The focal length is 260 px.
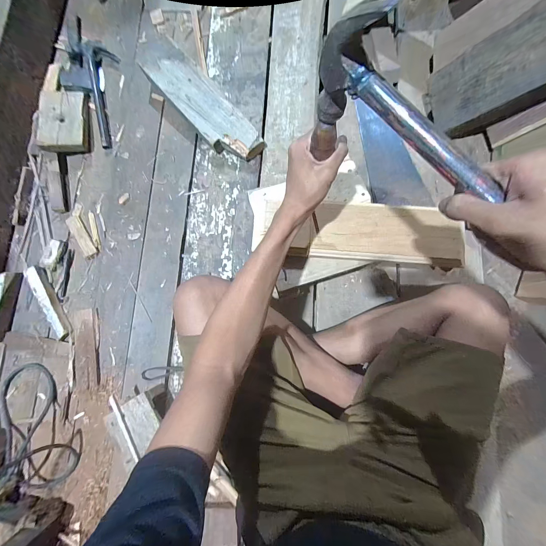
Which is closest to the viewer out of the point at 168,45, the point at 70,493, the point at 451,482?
the point at 451,482

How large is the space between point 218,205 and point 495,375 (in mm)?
646

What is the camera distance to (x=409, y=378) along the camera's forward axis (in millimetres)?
435

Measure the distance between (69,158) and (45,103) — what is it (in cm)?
15.3

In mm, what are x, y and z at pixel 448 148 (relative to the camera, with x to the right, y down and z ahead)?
(136, -97, 200)

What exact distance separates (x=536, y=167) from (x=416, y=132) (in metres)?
0.081

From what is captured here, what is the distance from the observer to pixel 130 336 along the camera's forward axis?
63.1 cm

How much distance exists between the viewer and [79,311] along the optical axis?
648mm

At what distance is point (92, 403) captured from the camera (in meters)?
0.610

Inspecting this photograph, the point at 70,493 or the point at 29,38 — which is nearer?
the point at 70,493

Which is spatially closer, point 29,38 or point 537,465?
point 537,465

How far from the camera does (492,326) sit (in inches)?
16.74

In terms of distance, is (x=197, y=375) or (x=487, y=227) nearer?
(x=487, y=227)

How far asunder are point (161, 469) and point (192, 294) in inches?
10.10

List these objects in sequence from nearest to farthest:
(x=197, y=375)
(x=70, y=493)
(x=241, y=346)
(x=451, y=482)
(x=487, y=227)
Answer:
1. (x=487, y=227)
2. (x=197, y=375)
3. (x=241, y=346)
4. (x=451, y=482)
5. (x=70, y=493)

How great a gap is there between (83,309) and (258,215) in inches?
20.26

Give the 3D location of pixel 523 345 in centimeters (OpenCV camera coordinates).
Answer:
(53.6, 15.6, 55.3)

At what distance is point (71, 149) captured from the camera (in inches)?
26.81

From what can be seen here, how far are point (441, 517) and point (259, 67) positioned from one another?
39.63 inches

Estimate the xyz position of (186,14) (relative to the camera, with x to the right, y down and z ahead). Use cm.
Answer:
(-25.0, -75.2, 75.1)

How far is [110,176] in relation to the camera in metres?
0.697

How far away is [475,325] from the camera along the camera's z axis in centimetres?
43.2

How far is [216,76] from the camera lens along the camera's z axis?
2.353ft
